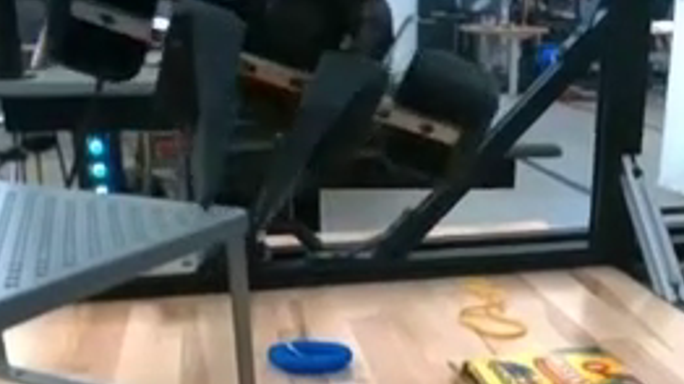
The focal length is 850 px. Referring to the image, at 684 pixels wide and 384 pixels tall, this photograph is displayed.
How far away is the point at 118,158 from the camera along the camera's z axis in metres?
1.213

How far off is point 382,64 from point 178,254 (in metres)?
0.138

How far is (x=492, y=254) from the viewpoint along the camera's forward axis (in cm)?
79.4

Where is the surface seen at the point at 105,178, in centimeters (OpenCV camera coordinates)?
(-33.3, -1.6, 122.7)

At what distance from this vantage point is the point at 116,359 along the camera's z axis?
615 mm

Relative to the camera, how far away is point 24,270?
0.370 metres

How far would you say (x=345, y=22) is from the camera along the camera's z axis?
14.08 inches

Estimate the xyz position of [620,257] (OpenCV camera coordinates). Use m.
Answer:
(0.267, 0.063, 0.797)

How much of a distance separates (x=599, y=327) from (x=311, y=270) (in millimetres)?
262

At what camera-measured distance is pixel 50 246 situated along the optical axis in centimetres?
40.4

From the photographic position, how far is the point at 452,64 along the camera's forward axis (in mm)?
369

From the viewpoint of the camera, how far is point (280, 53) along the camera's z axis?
1.177 ft

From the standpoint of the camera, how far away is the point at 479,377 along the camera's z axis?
1.766 ft

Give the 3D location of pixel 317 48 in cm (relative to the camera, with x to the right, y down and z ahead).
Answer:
(-1.0, -5.8, 35.8)
